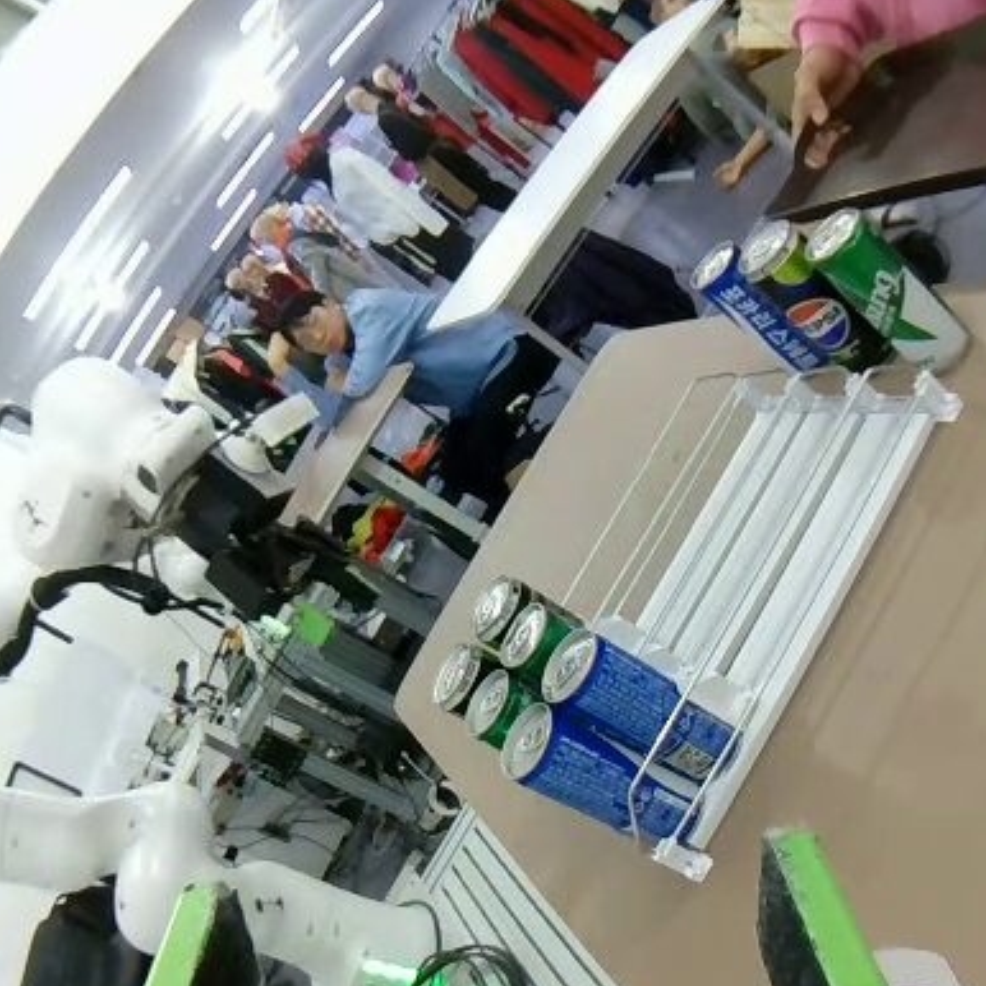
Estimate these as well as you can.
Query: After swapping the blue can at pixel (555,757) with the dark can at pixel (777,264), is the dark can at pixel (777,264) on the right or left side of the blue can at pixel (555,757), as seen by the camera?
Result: left
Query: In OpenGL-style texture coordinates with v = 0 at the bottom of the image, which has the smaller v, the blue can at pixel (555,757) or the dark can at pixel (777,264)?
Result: the blue can
